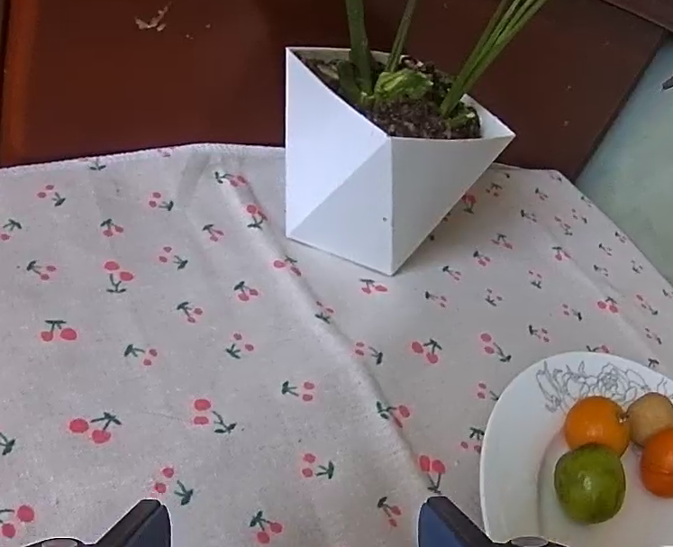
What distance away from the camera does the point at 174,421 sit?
224mm

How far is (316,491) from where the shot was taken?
22.3 centimetres

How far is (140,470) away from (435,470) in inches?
4.38

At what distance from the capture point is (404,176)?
0.280 meters

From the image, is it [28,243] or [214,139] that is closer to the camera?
[28,243]

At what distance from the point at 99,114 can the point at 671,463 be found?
30.1cm

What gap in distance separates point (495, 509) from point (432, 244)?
0.173 metres

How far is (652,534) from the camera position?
0.835 ft

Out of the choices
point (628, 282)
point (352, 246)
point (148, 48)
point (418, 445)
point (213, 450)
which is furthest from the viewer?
point (628, 282)

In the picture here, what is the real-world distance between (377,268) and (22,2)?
20.4cm

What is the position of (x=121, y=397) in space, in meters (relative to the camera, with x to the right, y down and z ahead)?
(-0.075, 0.042, 0.223)

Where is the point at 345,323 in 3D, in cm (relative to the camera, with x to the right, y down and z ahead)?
(0.4, 2.2, 28.9)

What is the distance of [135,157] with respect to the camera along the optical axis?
31.7 centimetres

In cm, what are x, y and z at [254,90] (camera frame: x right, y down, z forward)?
(-4.0, -9.3, 32.9)

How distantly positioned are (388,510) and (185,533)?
0.074 m

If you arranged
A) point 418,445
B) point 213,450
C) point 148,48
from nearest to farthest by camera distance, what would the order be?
point 213,450 < point 418,445 < point 148,48

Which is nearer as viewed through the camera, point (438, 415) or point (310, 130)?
point (438, 415)

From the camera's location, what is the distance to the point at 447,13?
0.343m

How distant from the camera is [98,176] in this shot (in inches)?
11.88

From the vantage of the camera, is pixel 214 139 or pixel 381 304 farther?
pixel 214 139

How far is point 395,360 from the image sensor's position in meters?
0.281

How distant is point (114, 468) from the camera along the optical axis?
0.201 metres

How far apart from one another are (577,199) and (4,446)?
0.414 metres
